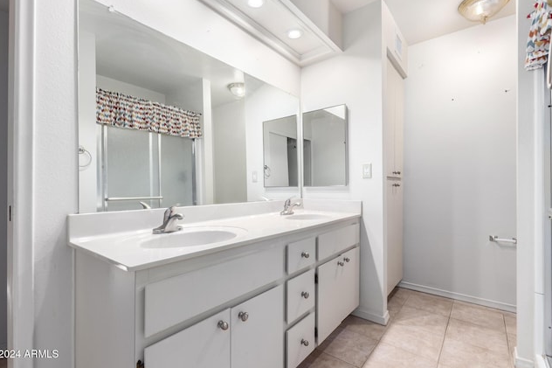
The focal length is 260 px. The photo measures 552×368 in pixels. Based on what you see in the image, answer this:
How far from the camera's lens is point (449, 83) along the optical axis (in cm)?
233

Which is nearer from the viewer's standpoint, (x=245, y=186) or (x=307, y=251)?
(x=307, y=251)

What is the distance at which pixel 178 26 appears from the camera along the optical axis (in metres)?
1.36

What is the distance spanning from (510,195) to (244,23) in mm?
2415

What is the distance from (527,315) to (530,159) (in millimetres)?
846

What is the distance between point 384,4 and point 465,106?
112 centimetres

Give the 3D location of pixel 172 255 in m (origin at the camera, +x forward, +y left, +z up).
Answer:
(0.76, 0.31, -0.21)

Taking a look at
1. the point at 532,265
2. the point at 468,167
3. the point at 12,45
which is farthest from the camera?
the point at 468,167

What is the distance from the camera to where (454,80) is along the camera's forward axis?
2.31 m

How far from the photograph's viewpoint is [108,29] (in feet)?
3.72

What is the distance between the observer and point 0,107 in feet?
5.30

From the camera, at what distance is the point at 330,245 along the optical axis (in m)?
1.56

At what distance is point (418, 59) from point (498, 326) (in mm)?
2314

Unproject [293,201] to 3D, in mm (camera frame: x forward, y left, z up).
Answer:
(2182, -144, -148)

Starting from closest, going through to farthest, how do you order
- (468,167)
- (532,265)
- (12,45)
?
(12,45), (532,265), (468,167)

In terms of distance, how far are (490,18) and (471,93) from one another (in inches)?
23.1

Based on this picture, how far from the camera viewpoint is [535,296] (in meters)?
1.33

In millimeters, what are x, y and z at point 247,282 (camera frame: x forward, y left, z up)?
(1008, 111, -387)

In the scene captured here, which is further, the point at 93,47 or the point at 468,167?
the point at 468,167

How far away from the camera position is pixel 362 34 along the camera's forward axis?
197cm

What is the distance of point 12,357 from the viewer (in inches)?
35.2

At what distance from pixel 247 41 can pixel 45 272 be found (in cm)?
169

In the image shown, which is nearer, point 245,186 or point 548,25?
point 548,25
